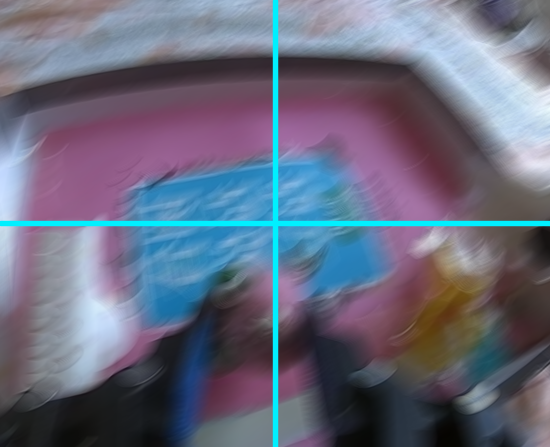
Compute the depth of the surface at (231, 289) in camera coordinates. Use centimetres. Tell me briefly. Its depth is about 10.4 cm.
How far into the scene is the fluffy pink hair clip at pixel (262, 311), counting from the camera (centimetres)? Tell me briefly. The camera is 10.3 cm from the fluffy pink hair clip at pixel (262, 311).
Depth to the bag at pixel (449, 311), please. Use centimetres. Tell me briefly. It's roughly 14.7 cm from the lens.
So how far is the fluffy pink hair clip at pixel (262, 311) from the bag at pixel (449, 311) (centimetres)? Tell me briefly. I'd say 9.8 cm.
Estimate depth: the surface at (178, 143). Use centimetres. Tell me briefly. 20.1 cm, roughly.
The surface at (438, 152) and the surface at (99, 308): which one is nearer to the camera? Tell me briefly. I'd say the surface at (99, 308).
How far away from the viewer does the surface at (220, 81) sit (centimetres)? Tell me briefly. Looks like 21.3 cm.
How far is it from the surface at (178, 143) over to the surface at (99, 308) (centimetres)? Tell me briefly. Around 11.3 cm.
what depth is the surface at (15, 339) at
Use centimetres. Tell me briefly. 12.3 cm from the camera.
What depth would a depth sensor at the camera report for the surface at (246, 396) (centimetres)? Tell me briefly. Depth: 13.0 cm.
